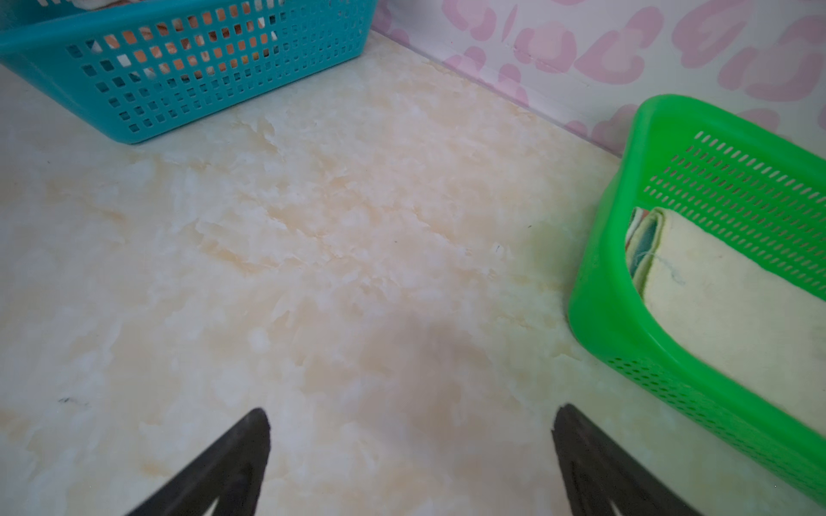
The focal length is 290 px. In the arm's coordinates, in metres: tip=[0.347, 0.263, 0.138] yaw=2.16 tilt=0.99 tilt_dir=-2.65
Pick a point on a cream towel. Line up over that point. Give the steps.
Cream towel: pixel (750, 323)
Going straight down, the gripper lands at: (379, 429)
Gap right in the image ≈ 0.282 m
Gap up in the image ≈ 0.067 m
Image right, in the arm's axes = (cos(yaw), sin(yaw)) = (cos(2.16), sin(2.16)) = (-0.556, 0.831)
Image up, in the arm's axes = (-sin(yaw), cos(yaw)) = (-0.831, -0.556)
Move = gap right · image right + gap up · image up = 0.282 · (-0.556, 0.831) + 0.067 · (-0.831, -0.556) = (-0.212, 0.197) m
Target = tip + move = (0.347, 0.263) + (-0.212, 0.197) = (0.135, 0.460) m
Length of the move = √((-0.212)² + 0.197²) = 0.289 m
Lined up already (within 0.02 m)? 0.289 ≥ 0.02, so no
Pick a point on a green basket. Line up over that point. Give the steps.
Green basket: pixel (704, 165)
Going straight down, the gripper lands at: (379, 429)
Gap right in the image ≈ 0.309 m
Gap up in the image ≈ 0.216 m
Image right, in the arm's axes = (cos(yaw), sin(yaw)) = (cos(2.16), sin(2.16)) = (-0.556, 0.831)
Image up, in the arm's axes = (-sin(yaw), cos(yaw)) = (-0.831, -0.556)
Move = gap right · image right + gap up · image up = 0.309 · (-0.556, 0.831) + 0.216 · (-0.831, -0.556) = (-0.351, 0.137) m
Target = tip + move = (0.347, 0.263) + (-0.351, 0.137) = (-0.004, 0.400) m
Length of the move = √((-0.351)² + 0.137²) = 0.377 m
Lined up already (within 0.02 m)? 0.377 ≥ 0.02, so no
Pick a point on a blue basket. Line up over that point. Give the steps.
Blue basket: pixel (144, 65)
Going straight down, the gripper lands at: (379, 429)
Gap right in the image ≈ -0.192 m
Gap up in the image ≈ 0.222 m
Image right, in the arm's axes = (cos(yaw), sin(yaw)) = (cos(2.16), sin(2.16)) = (-0.556, 0.831)
Image up, in the arm's axes = (-sin(yaw), cos(yaw)) = (-0.831, -0.556)
Move = gap right · image right + gap up · image up = -0.192 · (-0.556, 0.831) + 0.222 · (-0.831, -0.556) = (-0.078, -0.283) m
Target = tip + move = (0.347, 0.263) + (-0.078, -0.283) = (0.269, -0.020) m
Length of the move = √((-0.078)² + (-0.283)²) = 0.294 m
Lined up already (within 0.02 m)? 0.294 ≥ 0.02, so no
